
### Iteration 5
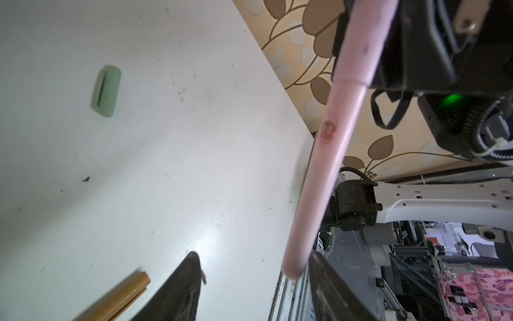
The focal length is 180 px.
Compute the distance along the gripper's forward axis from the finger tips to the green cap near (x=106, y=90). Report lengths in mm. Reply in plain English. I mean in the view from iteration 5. Approx. 146 mm.

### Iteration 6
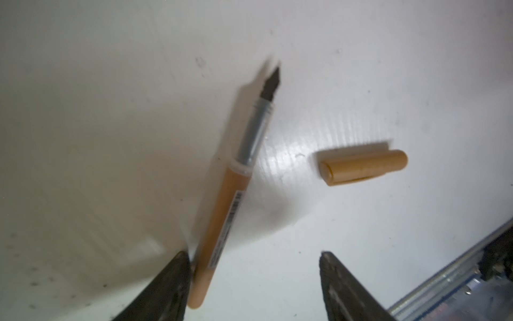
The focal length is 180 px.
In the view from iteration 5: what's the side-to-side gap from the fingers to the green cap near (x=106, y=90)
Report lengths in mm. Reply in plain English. 165 mm left.
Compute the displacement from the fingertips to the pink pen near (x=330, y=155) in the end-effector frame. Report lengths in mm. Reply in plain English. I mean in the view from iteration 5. The pink pen near (x=330, y=155) is 28 mm right, 59 mm up and 1 mm back.
